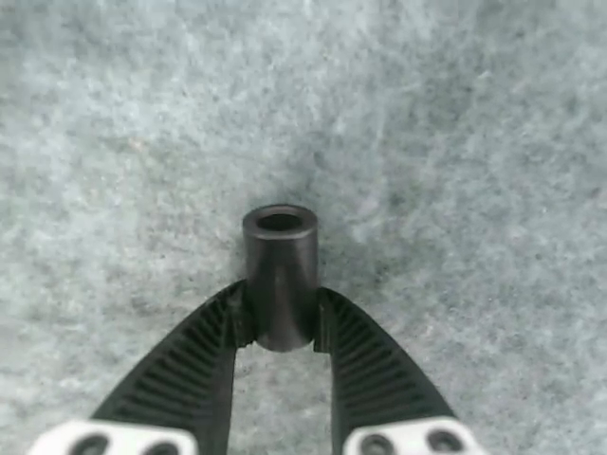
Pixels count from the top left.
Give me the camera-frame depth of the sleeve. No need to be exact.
10 centimeters
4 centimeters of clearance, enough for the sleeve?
yes
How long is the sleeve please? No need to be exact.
4 centimeters
